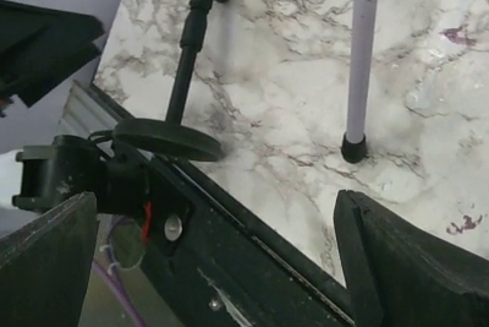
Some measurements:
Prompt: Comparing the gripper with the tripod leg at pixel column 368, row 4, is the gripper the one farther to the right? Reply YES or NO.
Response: NO.

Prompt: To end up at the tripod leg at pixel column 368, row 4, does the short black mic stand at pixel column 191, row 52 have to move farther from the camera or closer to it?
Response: closer

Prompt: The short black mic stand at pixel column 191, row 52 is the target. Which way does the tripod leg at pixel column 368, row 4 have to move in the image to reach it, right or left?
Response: left

